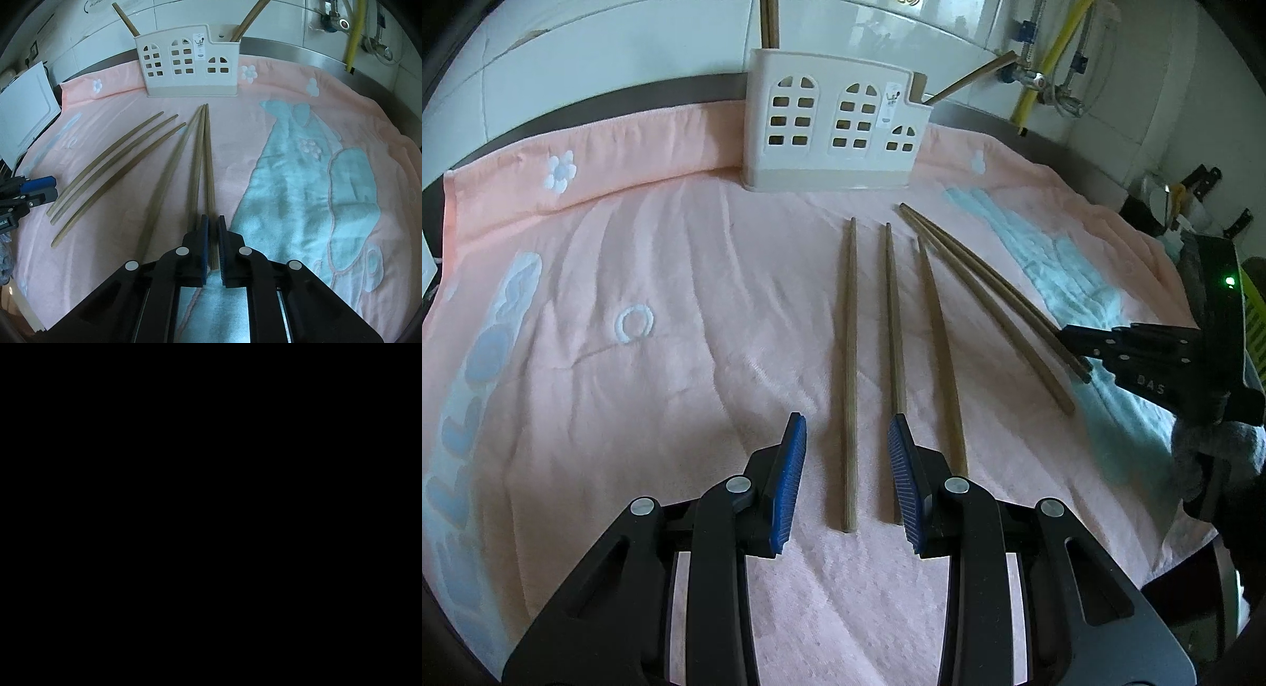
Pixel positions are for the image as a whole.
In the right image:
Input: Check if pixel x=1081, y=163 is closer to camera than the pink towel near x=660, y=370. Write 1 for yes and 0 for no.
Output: 0
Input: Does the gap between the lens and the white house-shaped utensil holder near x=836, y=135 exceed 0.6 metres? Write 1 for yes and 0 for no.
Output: 0
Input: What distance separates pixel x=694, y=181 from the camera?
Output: About 0.279 metres
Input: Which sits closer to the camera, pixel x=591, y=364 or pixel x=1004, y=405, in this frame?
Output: Pixel x=591, y=364
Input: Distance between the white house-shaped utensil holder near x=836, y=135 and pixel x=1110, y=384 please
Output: About 0.332 metres
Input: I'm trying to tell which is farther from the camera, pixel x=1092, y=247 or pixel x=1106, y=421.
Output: Pixel x=1092, y=247
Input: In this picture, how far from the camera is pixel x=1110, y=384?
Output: About 0.202 metres
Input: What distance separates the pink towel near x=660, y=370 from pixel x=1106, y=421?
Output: About 0.290 metres
